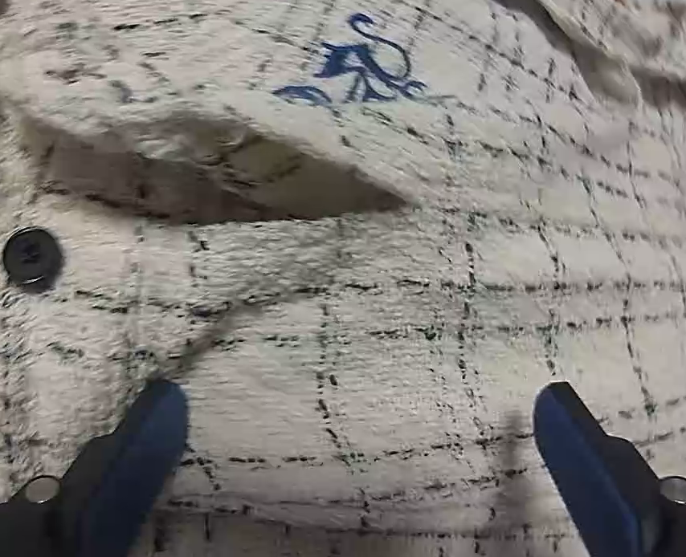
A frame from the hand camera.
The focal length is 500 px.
> Find the distance between the round black button seen at (32, 258) and the camera. In centimeters, please. Round it.
Approximately 9 cm.
> Could you check if the blue embroidered emblem seen at (352, 73) is closer to the camera than 7 cm? Yes or no?
No
> the depth at pixel (630, 330) (centimeters)? Round it.
About 16 cm.
> Range to pixel (606, 307) (centimeters)? Round it.
Depth: 15 cm.
> What is the depth value of pixel (171, 169) (centimeters)? Round it.
I'd say 11 cm.
